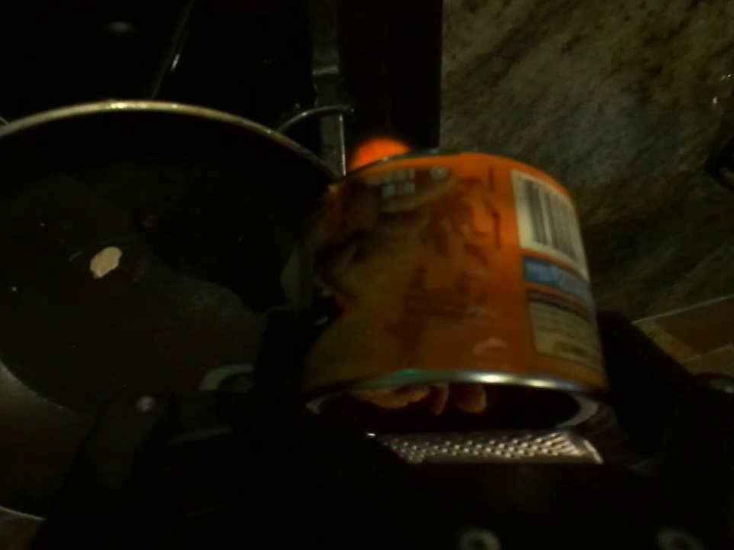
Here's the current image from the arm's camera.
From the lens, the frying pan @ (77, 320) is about 23.9 cm away.
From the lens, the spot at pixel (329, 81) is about 25.6 cm away.
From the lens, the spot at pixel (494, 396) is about 15.9 cm away.
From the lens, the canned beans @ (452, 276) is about 12.4 cm away.
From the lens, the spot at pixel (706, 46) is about 37.2 cm away.
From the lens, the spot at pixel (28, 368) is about 24.1 cm away.
